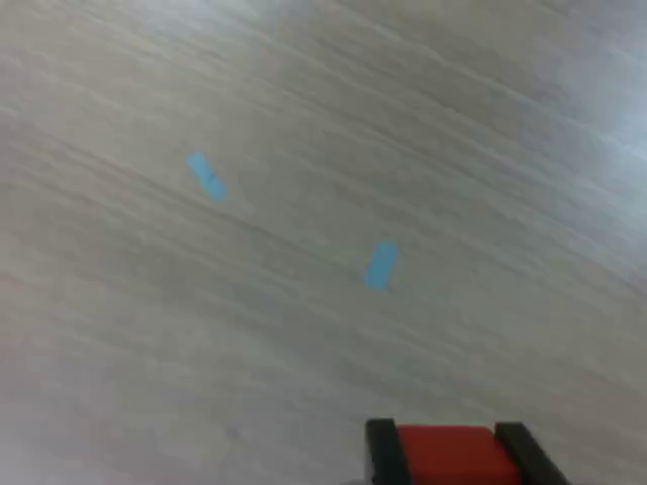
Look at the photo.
In this image, the depth of the spot at pixel (578, 218) is roughly 29 cm.
Relative to the camera, the spot at pixel (464, 378) sits at a depth of 31 cm.
The spot at pixel (541, 91) appears at a camera distance of 27 cm.
From the spot at pixel (154, 280) to the spot at pixel (464, 378) it is 16 cm.
The depth of the spot at pixel (137, 152) is 28 cm.
